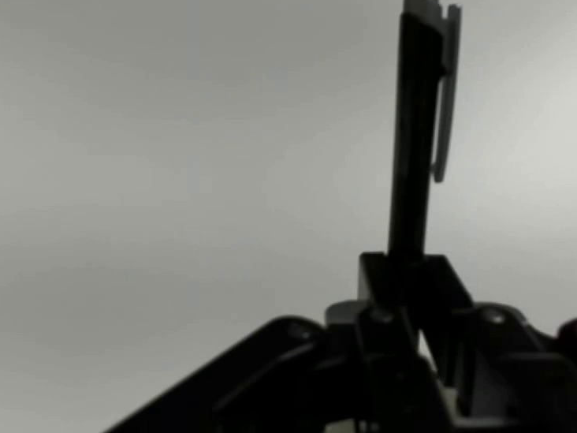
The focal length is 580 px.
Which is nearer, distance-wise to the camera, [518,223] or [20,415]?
[20,415]

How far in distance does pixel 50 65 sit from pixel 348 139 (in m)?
0.200

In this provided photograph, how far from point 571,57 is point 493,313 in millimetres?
312

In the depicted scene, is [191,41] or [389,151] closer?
[389,151]

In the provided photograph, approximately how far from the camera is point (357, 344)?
0.120m

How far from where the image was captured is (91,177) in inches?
13.75

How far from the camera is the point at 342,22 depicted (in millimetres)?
393

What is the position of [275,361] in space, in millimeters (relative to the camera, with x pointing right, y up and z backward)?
(-2, -28, -109)

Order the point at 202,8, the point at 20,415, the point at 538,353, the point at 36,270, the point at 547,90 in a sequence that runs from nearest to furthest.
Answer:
the point at 538,353
the point at 20,415
the point at 36,270
the point at 547,90
the point at 202,8

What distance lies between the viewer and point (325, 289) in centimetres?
31.8

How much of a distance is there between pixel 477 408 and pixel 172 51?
1.069ft

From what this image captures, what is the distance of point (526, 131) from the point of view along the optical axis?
355 millimetres

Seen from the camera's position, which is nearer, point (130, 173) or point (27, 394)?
point (27, 394)

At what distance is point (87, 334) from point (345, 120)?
19.5 centimetres

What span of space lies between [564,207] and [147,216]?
24.4cm

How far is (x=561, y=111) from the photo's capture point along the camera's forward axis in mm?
360

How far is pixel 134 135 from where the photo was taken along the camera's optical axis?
1.182 feet

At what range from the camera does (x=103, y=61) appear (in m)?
0.384

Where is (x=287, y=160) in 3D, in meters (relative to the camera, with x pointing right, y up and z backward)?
(-0.001, 0.034, -0.351)

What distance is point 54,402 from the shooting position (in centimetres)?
29.8

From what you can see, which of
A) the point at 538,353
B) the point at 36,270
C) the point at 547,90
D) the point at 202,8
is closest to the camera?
the point at 538,353

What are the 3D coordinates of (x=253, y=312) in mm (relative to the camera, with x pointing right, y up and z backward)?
(-19, -52, -313)

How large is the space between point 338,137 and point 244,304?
11.8 cm
